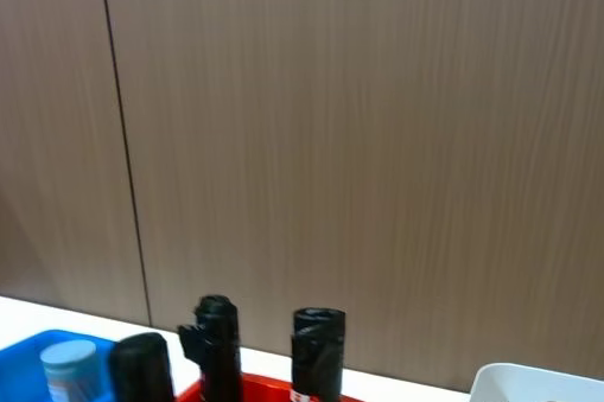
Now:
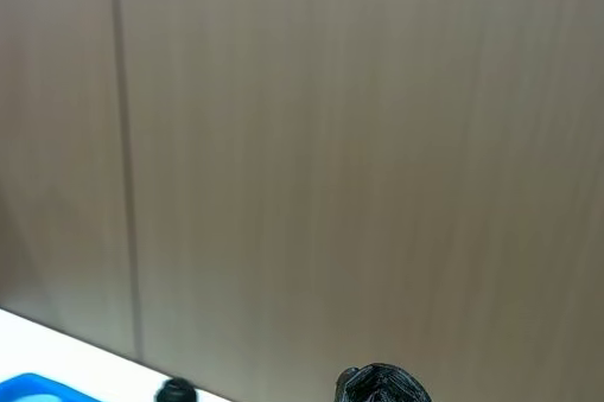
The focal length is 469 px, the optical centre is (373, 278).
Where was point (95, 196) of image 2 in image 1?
[92, 162]
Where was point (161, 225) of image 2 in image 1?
[164, 182]
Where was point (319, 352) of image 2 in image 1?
[331, 284]
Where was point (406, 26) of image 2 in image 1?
out of view
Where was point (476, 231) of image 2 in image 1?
[470, 143]
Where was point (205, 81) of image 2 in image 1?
[199, 32]
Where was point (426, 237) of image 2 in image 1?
[425, 155]
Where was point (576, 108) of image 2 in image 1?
[550, 16]
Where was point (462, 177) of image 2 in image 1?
[453, 93]
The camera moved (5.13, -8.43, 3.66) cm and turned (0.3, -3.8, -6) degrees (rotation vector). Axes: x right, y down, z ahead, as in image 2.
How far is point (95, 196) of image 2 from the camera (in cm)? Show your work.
Match in image 1: (92, 162)
Lens distortion: small
With the camera's turn undone = (92, 162) rotated by (-0.3, 3.8, 6) degrees = (146, 143)
Shift in y = 143 - 196 = -53 px
Pixels from centre = 143 - 278 = -135 px
Depth = (focal length * move down - pixels from centre * move ahead) / shift = (469 * (-8.43) - (-135) * 3.66) / (-53) = (-3953.67 - (-494.1)) / (-53) = -3459.57 / (-53) = 65.3 cm
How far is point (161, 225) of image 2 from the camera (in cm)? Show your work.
Match in image 1: (164, 182)
Lens distortion: small
With the camera's turn undone = (164, 182) rotated by (-0.3, 3.8, 6) degrees = (211, 168)
Shift in y = 168 - 225 = -57 px
Pixels from centre = 168 - 278 = -110 px
Depth = (focal length * move down - pixels from centre * move ahead) / shift = (469 * (-8.43) - (-110) * 3.66) / (-57) = (-3953.67 - (-402.6)) / (-57) = -3551.07 / (-57) = 62.3 cm
